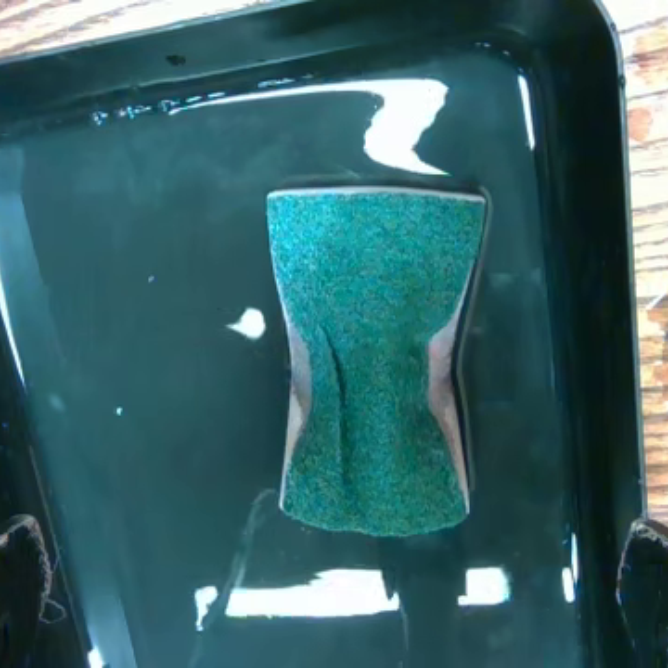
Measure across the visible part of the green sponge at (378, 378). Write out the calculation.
Real span: about 9.4 cm
Endpoints: (378, 186), (378, 537)
Apparent span = 537 - 186 = 351 px
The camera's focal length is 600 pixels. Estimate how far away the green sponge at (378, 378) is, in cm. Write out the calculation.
Depth = focal length * real span / apparent span = 600 * 9.4 / 351 = 16.1 cm
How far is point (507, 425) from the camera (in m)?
0.18
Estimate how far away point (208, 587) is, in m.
0.21
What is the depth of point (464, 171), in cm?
17.0
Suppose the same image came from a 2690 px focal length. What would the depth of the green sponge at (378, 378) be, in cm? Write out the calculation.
Depth = focal length * real span / apparent span = 2690 * 9.4 / 351 = 72.0 cm
